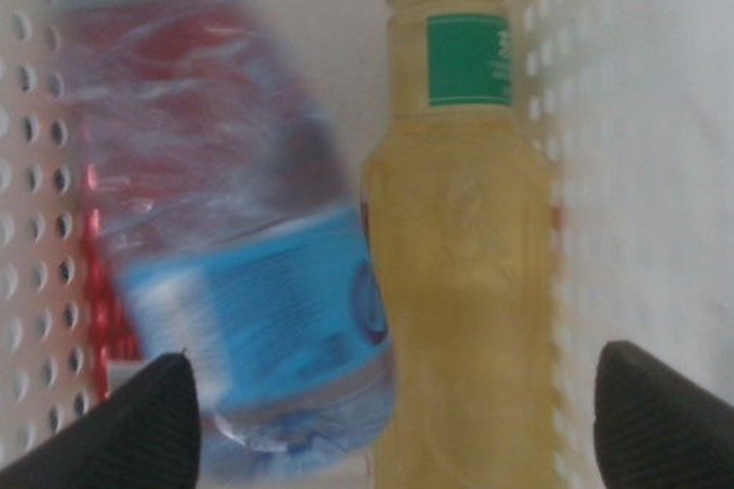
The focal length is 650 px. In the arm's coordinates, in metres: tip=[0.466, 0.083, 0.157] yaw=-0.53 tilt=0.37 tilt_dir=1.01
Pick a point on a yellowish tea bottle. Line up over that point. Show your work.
Yellowish tea bottle: at (460, 258)
Going straight down, the gripper lands at: (391, 329)
Gap right in the image ≈ 0.024 m
Gap up in the image ≈ 0.017 m
Image right, in the arm's axes = (cos(yaw), sin(yaw)) = (cos(-0.53), sin(-0.53)) = (0.863, -0.506)
Image up, in the arm's axes = (-sin(yaw), cos(yaw)) = (0.506, 0.863)
Move = gap right × image right + gap up × image up = 0.024 × (0.863, -0.506) + 0.017 × (0.506, 0.863) = (0.029, 0.003) m
New position = tip + move = (0.466, 0.083) + (0.029, 0.003) = (0.495, 0.086) m
Length of the move = √(0.029² + 0.003²) = 0.029 m
Already lined up (within 0.02 m)? 0.029 ≥ 0.02, so no
